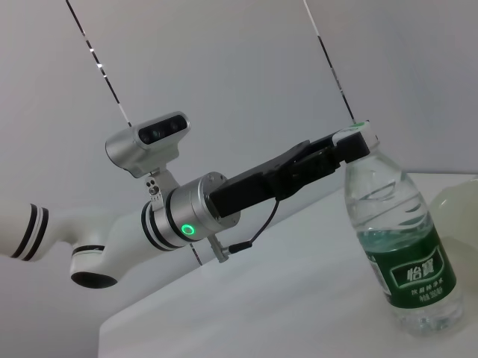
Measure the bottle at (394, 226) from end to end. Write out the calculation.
Physical size ≈ 18.6 cm
Opposite edges: (350, 127), (441, 330)
Size in pixels = √((441 - 350)² + (330 - 127)²) = 222 px
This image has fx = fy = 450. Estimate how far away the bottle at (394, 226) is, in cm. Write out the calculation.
Distance from the camera = focal length × physical size / size in pixels = 450 × 18.6 / 222 = 37.7 cm
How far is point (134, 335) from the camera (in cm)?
67.4
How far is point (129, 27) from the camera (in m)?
0.798
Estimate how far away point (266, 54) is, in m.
0.861
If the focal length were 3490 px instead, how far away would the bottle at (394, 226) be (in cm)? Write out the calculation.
Distance from the camera = focal length × physical size / size in pixels = 3490 × 18.6 / 222 = 292.4 cm
